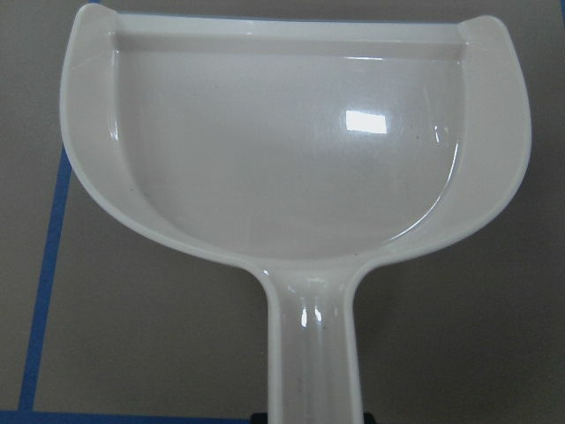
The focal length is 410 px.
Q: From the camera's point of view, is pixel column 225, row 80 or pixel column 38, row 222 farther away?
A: Pixel column 38, row 222
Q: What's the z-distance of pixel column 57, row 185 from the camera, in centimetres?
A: 30.6 centimeters
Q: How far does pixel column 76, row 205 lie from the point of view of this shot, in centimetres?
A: 30.1 centimeters
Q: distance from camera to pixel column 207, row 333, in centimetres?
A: 27.6 centimeters
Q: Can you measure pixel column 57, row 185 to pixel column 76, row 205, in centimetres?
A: 2.3 centimeters
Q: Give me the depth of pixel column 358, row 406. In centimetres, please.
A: 15.8 centimeters
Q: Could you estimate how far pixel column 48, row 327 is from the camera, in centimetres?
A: 28.0 centimeters
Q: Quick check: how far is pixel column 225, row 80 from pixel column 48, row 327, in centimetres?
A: 20.4 centimeters
